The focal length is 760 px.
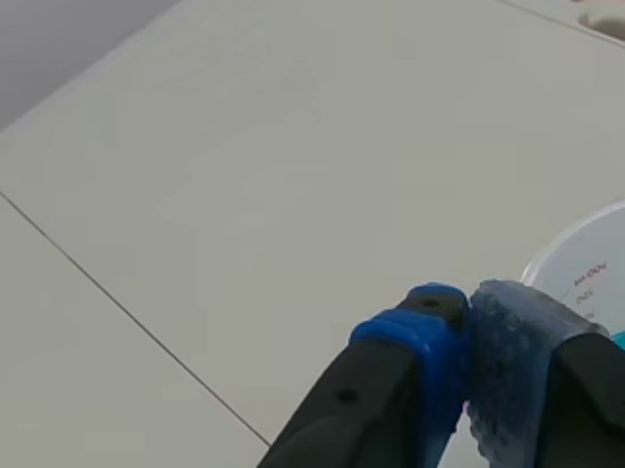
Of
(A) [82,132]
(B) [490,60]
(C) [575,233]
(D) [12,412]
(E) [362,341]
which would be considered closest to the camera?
(E) [362,341]

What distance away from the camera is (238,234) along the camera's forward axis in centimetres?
35.7

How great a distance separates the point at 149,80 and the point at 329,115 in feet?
0.399

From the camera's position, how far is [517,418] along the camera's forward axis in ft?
0.328

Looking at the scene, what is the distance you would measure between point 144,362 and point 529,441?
24.9cm

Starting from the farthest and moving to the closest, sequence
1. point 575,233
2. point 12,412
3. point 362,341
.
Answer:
point 12,412
point 575,233
point 362,341

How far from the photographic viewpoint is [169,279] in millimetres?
351

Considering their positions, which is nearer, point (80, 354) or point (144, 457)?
point (144, 457)

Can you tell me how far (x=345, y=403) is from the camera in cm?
8.5

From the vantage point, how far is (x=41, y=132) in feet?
1.476

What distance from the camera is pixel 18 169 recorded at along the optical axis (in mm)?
434

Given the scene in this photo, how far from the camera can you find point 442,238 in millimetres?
322

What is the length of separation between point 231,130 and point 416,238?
13.1 centimetres

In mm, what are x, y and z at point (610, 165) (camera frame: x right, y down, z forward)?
(129, -30, 321)

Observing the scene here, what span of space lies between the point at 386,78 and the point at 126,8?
1.004ft

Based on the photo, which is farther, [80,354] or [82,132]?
[82,132]

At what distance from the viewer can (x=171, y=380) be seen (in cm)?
31.4

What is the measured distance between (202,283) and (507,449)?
25.1 cm

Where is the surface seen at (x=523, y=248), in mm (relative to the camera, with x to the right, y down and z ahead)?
(87, 6, 306)

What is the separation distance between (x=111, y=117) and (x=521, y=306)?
0.374 metres

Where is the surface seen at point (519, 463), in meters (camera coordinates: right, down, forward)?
(0.028, 0.032, 0.101)

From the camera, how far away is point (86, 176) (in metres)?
0.413

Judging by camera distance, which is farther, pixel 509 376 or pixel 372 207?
pixel 372 207
